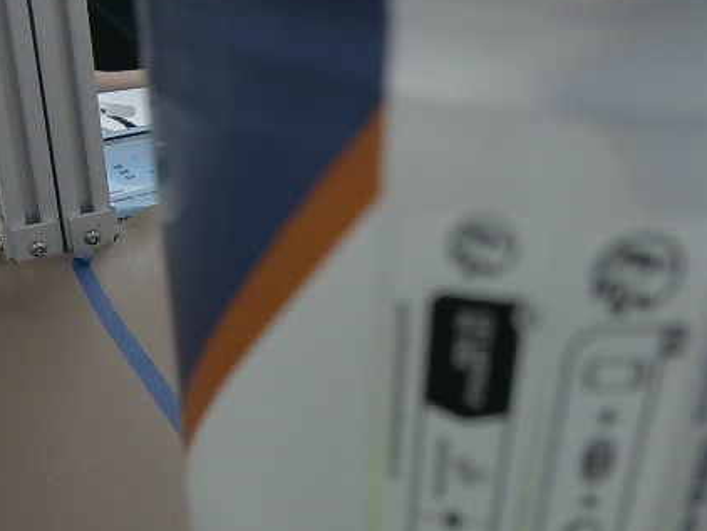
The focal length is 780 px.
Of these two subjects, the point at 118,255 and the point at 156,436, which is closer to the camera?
the point at 156,436

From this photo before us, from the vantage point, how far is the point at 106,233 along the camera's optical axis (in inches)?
19.77

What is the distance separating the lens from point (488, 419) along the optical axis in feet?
0.45

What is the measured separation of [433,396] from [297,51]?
63 mm

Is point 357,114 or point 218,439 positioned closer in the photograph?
point 357,114

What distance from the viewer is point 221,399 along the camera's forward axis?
0.16 metres

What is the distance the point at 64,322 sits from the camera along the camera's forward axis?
1.416 ft

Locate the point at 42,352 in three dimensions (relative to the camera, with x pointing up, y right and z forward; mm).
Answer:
(-45, -160, 406)

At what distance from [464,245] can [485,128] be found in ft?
0.06

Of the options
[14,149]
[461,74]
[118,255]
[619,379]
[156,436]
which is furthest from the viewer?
[118,255]

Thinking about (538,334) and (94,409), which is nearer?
(538,334)

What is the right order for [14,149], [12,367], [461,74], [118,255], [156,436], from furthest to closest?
[118,255], [14,149], [12,367], [156,436], [461,74]

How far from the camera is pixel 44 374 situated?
389mm

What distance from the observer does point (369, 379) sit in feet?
0.45

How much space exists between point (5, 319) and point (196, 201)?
32.2 centimetres

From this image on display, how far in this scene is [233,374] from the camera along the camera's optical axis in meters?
0.15

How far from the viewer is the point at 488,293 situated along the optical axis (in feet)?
0.43

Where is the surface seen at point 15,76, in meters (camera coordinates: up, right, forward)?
(0.107, -0.190, 0.437)

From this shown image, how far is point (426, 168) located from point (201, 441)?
0.308ft

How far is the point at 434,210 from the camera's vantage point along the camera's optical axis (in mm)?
127

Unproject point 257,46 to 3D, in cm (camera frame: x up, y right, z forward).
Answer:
(3.8, -1.7, 13.4)

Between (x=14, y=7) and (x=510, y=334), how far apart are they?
0.39m
